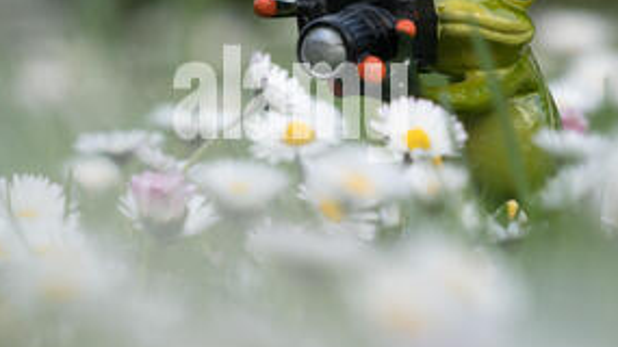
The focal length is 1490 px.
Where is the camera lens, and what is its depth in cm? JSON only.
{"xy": [345, 40], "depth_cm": 35.2}
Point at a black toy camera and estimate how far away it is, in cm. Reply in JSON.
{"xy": [358, 16], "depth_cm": 36.1}
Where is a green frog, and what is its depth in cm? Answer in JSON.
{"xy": [491, 70], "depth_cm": 35.1}
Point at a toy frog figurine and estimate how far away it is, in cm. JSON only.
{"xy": [436, 48], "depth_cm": 38.2}
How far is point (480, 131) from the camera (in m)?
0.381
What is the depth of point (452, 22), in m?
0.380
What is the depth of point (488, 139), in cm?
37.9
